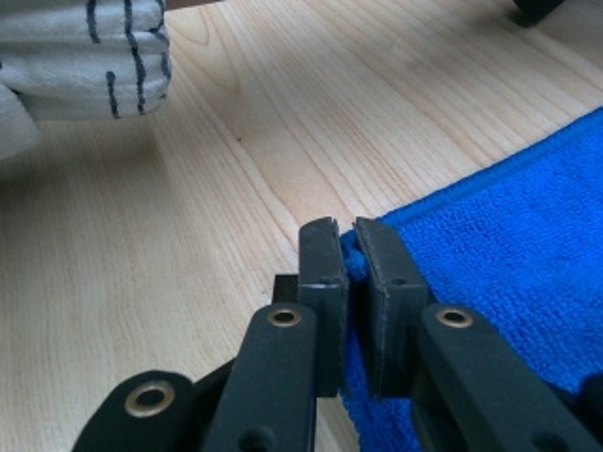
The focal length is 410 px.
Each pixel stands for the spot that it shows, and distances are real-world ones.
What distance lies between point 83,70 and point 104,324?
76 mm

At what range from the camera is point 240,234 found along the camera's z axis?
13.9 centimetres

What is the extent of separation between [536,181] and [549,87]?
0.061 metres

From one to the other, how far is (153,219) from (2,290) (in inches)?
2.09

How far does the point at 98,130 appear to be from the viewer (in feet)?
0.565

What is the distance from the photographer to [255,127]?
0.165 meters

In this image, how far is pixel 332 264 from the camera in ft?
0.269

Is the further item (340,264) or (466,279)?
(466,279)

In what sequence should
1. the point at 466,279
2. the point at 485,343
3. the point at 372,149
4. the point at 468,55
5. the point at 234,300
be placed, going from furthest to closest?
the point at 468,55 > the point at 372,149 > the point at 234,300 > the point at 466,279 > the point at 485,343

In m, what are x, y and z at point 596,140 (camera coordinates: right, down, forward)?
(0.100, -0.029, 0.136)

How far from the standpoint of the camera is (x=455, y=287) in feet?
0.338

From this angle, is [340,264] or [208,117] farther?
[208,117]

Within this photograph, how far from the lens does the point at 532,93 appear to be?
16.0 centimetres

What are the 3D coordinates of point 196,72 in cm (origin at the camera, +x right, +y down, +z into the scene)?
(-4.7, -7.0, 18.7)

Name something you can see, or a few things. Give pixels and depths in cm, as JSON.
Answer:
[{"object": "patterned sleeve", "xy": [31, 57], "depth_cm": 11.6}]

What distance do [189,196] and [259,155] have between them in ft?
0.099

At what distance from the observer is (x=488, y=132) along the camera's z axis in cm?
15.2

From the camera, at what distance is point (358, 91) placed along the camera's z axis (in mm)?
170
